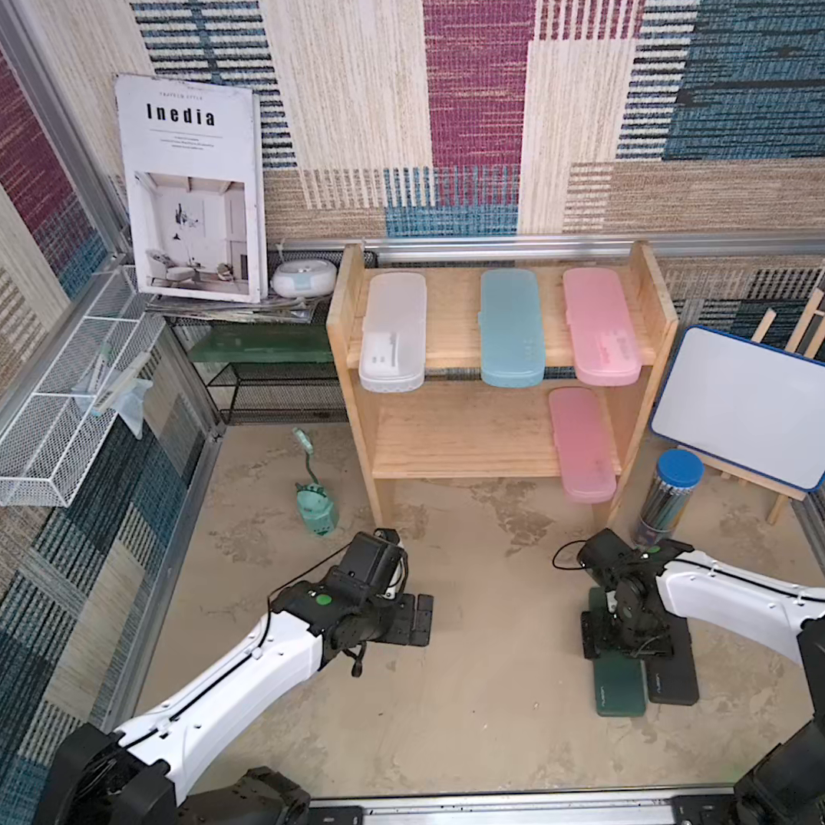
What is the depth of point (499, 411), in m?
0.934
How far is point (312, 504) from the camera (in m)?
0.990
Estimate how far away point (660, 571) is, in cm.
64.2
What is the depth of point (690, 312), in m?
1.099
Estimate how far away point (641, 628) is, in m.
0.748
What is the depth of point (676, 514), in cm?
93.3
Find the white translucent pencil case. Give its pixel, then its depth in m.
(394, 331), 0.702 m
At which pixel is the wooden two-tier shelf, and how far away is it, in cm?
(480, 374), 66.5 cm
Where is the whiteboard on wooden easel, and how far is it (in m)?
(711, 388), 0.952 m
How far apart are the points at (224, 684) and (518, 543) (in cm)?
62.3
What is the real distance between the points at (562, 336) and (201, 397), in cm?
67.9
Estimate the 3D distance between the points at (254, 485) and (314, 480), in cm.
19.1
